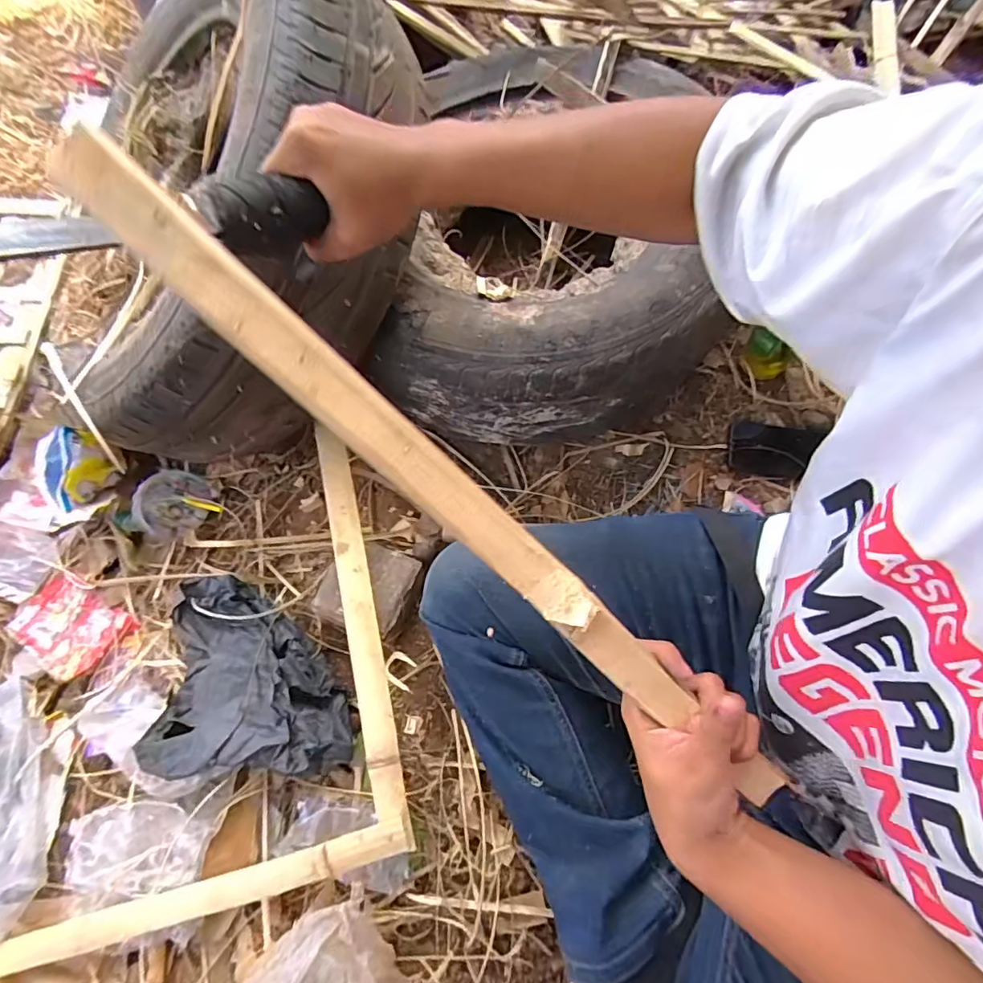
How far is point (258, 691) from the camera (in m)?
0.576
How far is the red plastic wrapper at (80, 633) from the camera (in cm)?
69.1
